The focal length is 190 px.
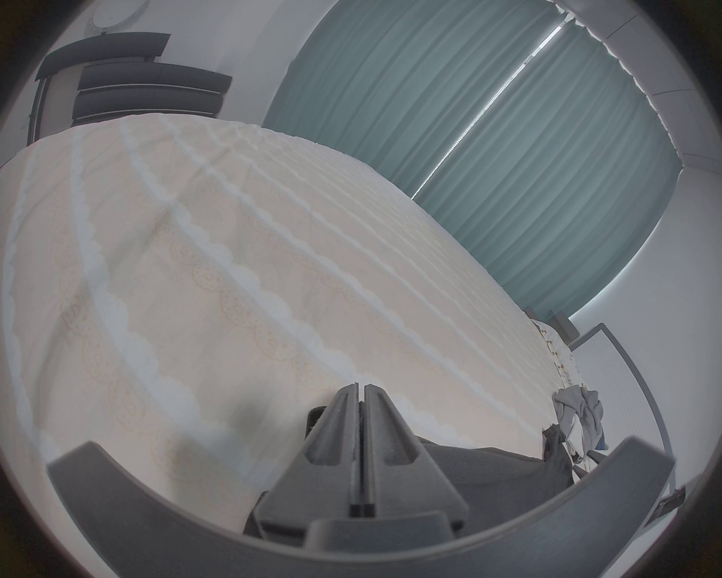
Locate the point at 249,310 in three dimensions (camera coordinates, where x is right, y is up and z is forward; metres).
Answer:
(-0.068, -0.013, 0.111)

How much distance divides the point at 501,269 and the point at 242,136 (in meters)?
1.692

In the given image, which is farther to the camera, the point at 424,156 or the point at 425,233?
the point at 424,156

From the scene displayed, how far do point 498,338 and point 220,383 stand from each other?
469 millimetres

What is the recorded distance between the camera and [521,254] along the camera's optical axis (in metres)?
1.210

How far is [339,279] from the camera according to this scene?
0.182 metres

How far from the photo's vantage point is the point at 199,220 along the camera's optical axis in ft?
0.415

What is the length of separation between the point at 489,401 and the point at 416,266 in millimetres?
231

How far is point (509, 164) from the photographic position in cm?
98.0

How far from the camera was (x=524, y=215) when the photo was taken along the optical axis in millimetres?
1085

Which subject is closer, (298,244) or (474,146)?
(298,244)

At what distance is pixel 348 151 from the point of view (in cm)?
134.7

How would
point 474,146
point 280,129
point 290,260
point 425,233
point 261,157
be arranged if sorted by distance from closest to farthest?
point 290,260, point 261,157, point 425,233, point 474,146, point 280,129

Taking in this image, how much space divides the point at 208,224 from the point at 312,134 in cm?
180.2

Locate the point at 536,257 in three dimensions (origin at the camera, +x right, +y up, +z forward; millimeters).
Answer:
(1360, 246, 1167)

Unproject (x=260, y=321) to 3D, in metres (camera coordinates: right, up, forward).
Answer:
(-0.061, -0.020, 0.111)

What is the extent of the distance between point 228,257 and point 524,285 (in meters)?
1.848

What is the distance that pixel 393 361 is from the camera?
0.154 m

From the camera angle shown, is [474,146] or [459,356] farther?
[474,146]

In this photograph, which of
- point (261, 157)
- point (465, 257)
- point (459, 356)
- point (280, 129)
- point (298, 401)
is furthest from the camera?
point (280, 129)

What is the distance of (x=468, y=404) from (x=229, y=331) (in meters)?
0.223

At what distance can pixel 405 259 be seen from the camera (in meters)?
0.317

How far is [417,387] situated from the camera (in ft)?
0.493
